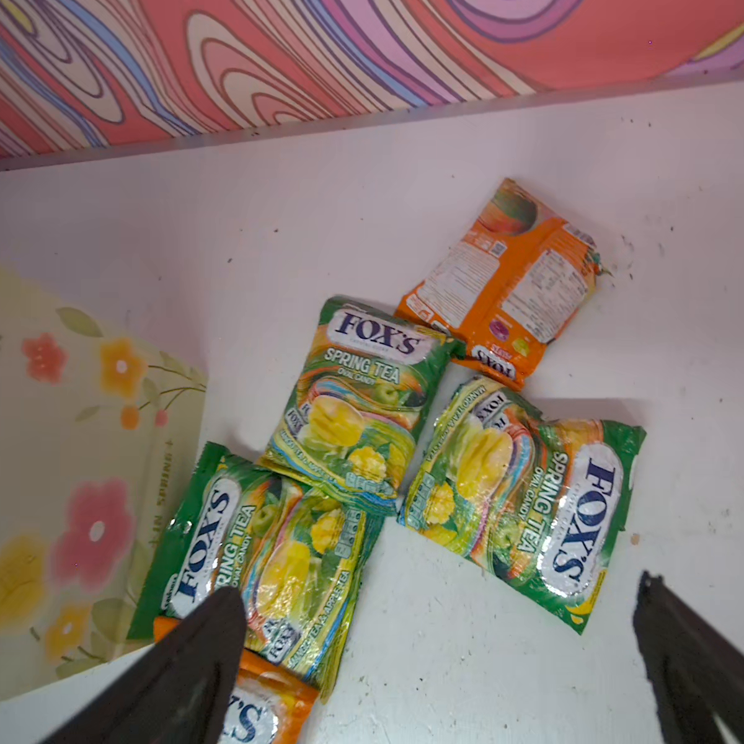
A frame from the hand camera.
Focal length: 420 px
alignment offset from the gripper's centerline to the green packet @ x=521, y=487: 63 mm right, 107 mm down
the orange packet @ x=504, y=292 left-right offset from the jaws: 60 mm right
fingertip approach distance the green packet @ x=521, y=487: 159 mm
